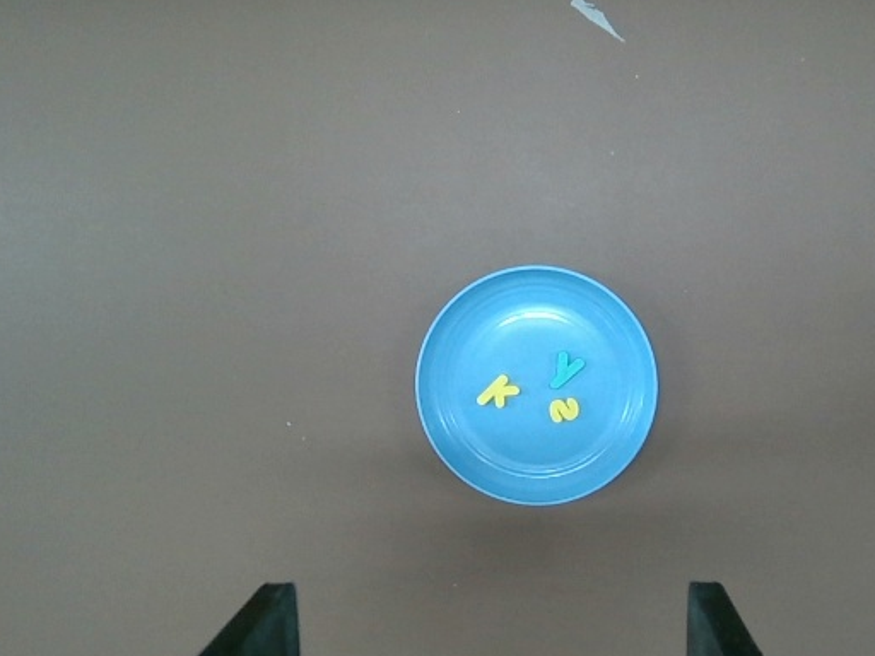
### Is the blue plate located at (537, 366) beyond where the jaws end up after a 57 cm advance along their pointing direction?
no

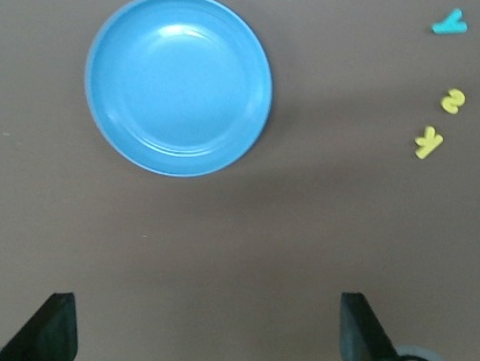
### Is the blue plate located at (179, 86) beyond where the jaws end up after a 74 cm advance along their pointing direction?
no

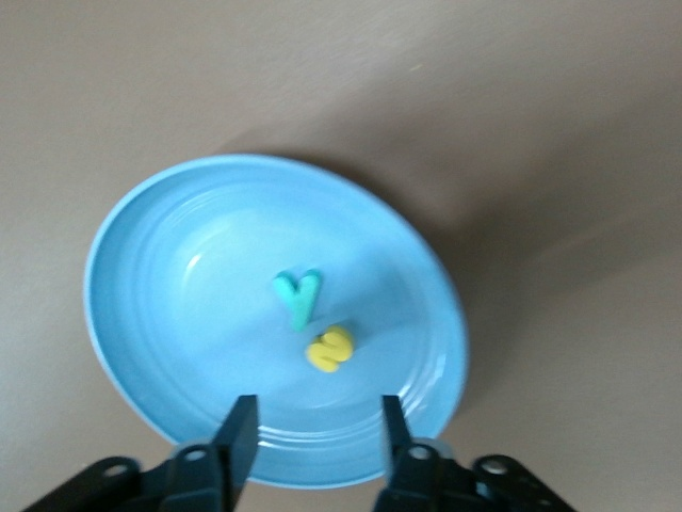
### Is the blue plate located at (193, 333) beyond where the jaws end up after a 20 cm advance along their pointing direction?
no

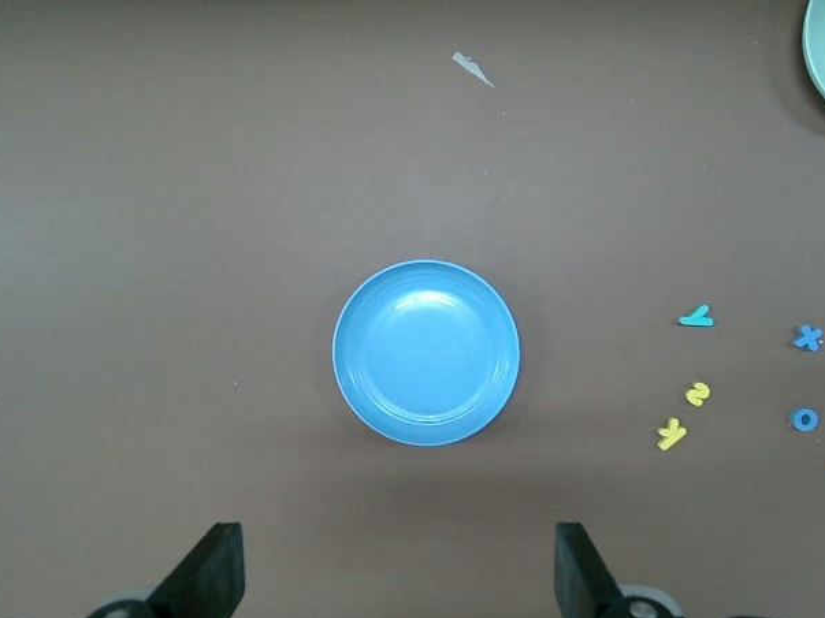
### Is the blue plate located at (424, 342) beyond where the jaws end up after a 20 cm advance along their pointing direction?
yes

